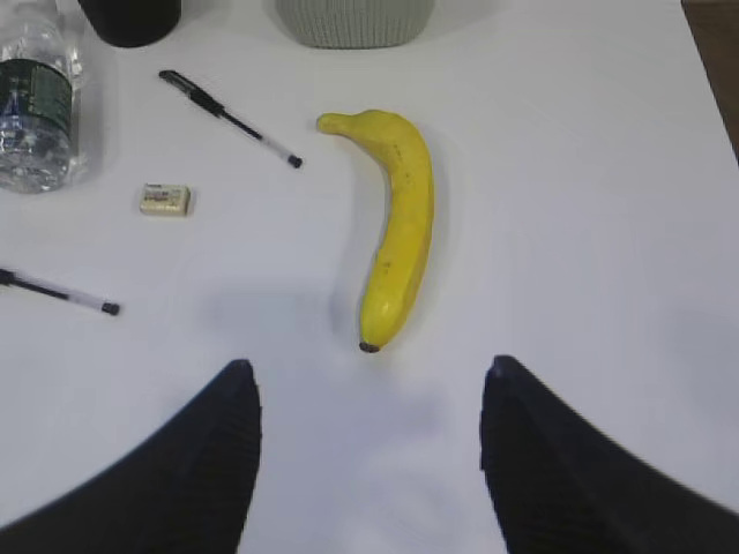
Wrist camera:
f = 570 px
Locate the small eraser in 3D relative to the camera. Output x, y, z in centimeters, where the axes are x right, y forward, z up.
[-15.8, 42.5, 4.2]
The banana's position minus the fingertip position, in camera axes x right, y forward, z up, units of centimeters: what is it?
[1.0, 29.9, 11.6]
